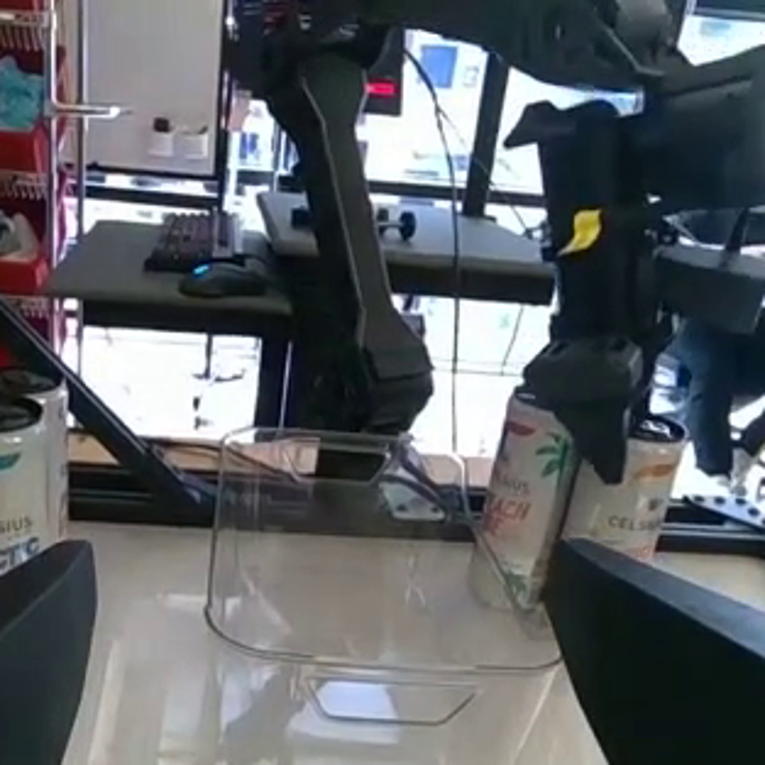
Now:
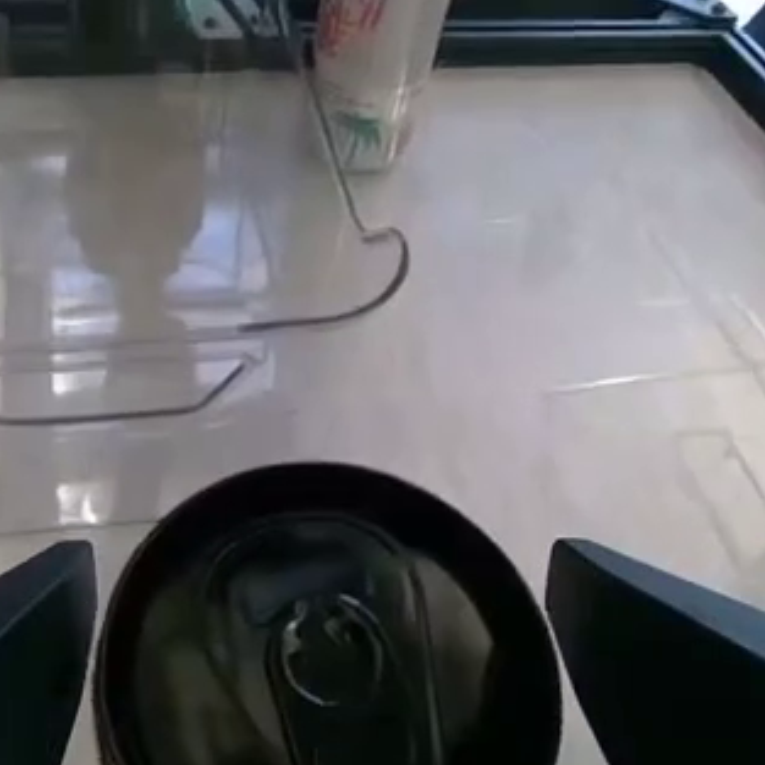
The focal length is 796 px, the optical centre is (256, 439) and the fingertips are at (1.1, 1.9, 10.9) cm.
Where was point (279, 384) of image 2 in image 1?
[487, 723]
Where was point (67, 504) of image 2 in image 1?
out of view
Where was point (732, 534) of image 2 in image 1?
out of view
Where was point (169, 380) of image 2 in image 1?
[428, 699]
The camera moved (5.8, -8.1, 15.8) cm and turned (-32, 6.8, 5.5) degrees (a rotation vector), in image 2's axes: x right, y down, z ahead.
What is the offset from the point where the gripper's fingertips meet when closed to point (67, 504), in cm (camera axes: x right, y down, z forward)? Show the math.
In image 1: out of view, so can't triangulate
Depth by eye ≈ 27.6 cm
Right of the camera = (x − centre x) × depth ÷ focal length = (67 − 256) × 27.6 ÷ 796 = -6.6 cm
Down from the camera = (y − centre y) × depth ÷ focal length = (504 − 439) × 27.6 ÷ 796 = 2.3 cm
From the fingertips = (right, down, depth) − fingertips = (-6.6, 2.3, 27.6) − (1.1, 1.9, 10.9) = (-7.7, 0.4, 16.7) cm
Would the fingertips close on that exact spot? no
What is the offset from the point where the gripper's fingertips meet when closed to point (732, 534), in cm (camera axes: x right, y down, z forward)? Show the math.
In image 1: out of view, so can't triangulate
Depth by eye ≈ 29.5 cm
Right of the camera ≈ 17.8 cm
Down from the camera ≈ 3.5 cm
From the fingertips = (right, down, depth) − fingertips = (17.8, 3.5, 29.5) − (1.1, 1.9, 10.9) = (16.7, 1.6, 18.6) cm
Would the fingertips close on that exact spot? no
